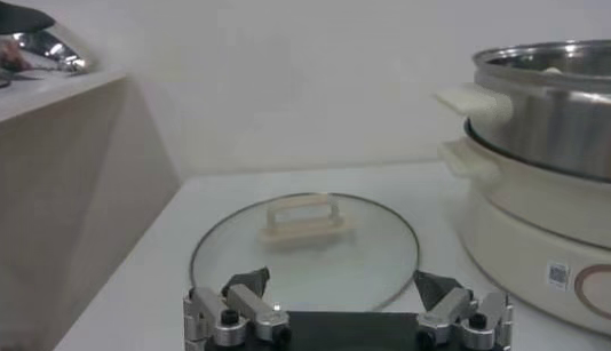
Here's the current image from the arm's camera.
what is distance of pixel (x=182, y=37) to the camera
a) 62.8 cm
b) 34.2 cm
a)
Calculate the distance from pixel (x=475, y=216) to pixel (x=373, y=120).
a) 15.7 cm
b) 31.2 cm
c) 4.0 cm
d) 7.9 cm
b)
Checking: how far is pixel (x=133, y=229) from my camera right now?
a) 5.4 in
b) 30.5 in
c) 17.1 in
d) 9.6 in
b)
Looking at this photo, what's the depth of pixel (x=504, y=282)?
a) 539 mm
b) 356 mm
b)
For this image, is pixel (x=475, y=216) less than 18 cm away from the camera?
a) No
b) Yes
a)
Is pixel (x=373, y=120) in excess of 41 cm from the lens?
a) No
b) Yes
b)
